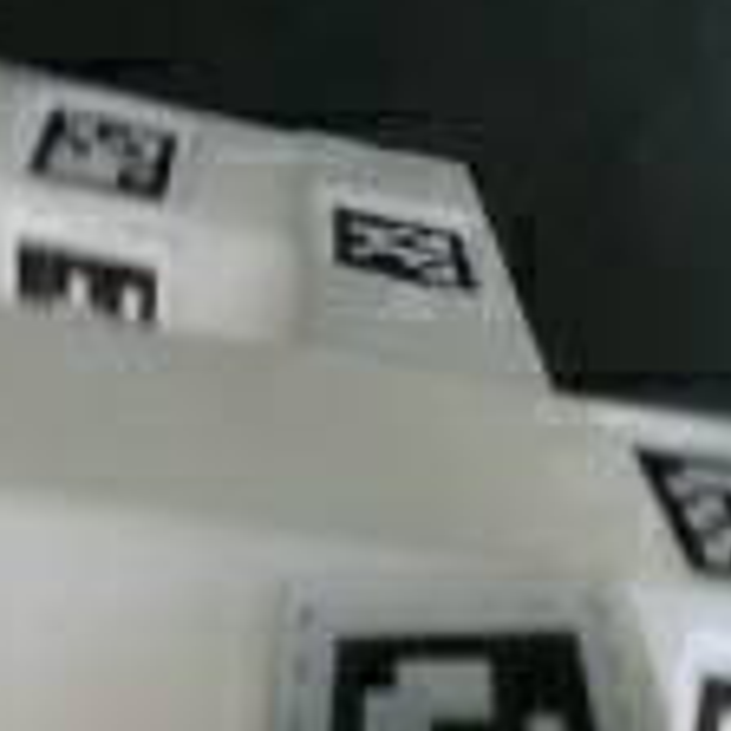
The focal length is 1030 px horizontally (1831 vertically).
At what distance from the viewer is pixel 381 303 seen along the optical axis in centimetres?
13.9

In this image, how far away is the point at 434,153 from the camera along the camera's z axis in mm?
184

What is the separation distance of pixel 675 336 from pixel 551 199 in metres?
0.029

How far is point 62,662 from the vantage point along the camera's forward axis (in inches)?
3.58

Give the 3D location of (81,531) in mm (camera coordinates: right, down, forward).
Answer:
(-25, 8, 90)

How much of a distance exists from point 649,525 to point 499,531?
0.055ft

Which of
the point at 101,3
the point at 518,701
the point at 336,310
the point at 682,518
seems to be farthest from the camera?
the point at 101,3

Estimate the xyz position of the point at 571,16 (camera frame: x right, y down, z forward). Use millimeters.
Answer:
(36, -34, 181)

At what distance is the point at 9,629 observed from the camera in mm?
90

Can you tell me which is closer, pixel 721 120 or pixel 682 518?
pixel 682 518

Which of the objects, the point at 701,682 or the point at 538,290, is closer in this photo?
the point at 701,682

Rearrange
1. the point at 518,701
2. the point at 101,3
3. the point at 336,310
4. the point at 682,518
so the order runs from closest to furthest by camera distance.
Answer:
1. the point at 518,701
2. the point at 682,518
3. the point at 336,310
4. the point at 101,3

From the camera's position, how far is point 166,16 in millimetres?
177

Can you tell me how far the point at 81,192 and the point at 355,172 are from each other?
4.4 centimetres

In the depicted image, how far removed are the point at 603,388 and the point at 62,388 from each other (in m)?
0.115

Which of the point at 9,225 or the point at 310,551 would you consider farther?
the point at 9,225

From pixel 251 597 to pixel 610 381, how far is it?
11.5 cm

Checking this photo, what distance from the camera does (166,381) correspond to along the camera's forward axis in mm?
108

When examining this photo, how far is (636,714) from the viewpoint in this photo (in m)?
0.074

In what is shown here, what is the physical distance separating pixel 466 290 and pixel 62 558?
69mm

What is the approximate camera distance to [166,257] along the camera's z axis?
15.7cm

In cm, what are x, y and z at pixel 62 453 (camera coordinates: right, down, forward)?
(-2.8, 0.5, 9.6)

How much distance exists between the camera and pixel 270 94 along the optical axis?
0.591ft
